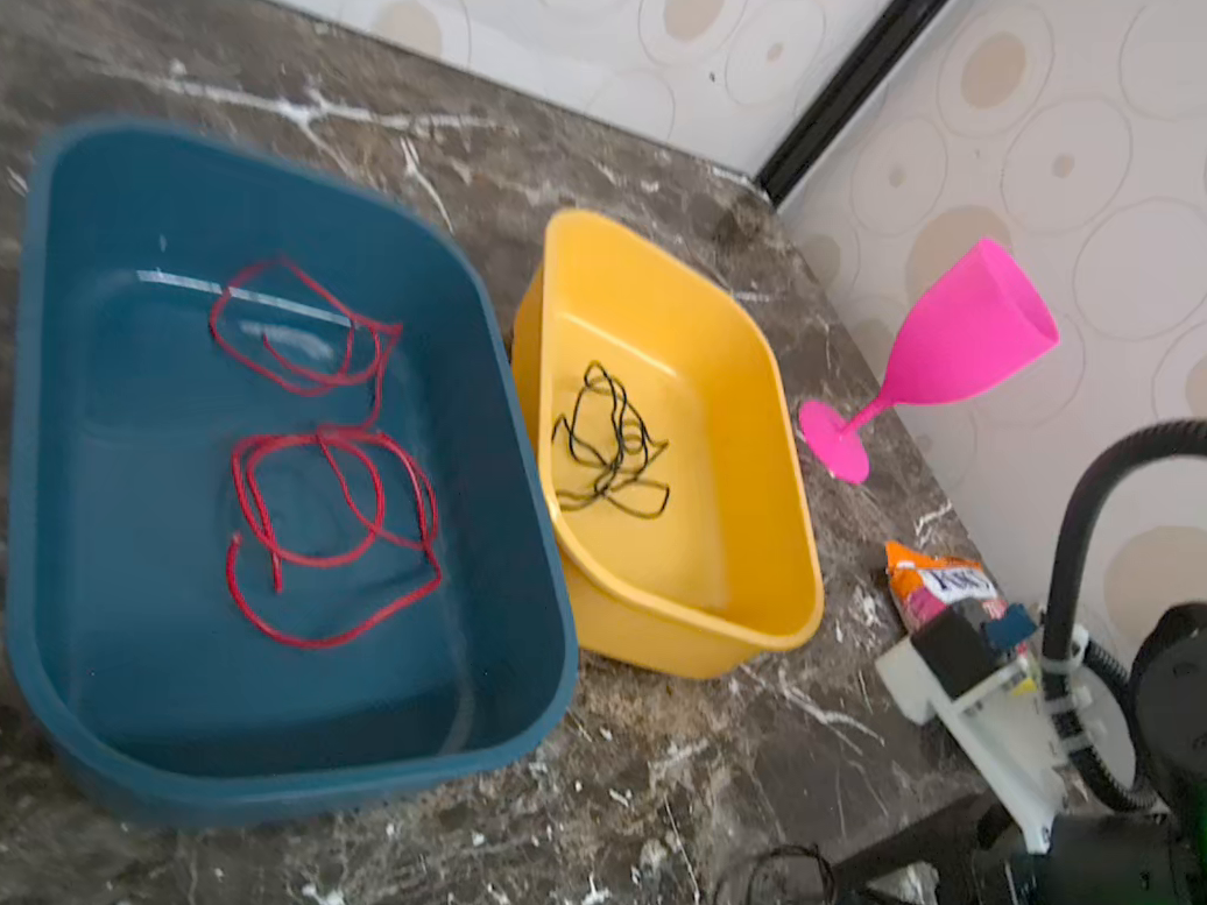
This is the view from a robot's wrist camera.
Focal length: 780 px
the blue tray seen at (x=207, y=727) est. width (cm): 16.3
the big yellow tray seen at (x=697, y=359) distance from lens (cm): 51.0
